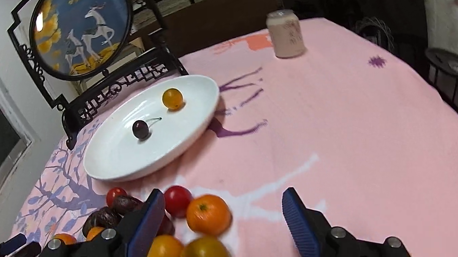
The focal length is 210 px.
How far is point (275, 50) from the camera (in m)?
0.389
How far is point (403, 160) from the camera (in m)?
0.143
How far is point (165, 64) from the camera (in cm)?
52.7
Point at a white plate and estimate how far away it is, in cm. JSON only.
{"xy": [113, 154], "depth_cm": 32.5}
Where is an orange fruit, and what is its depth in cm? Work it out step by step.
Pixel: (207, 212)
Endpoints: (187, 209), (231, 220)
Span in pixels = √((231 − 187)² + (220 − 209)²) = 45 px
Actual span ≈ 3.8 cm
Distance from the camera = focal length × actual span / span in pixels = 210 × 3.8 / 45 = 17.7 cm
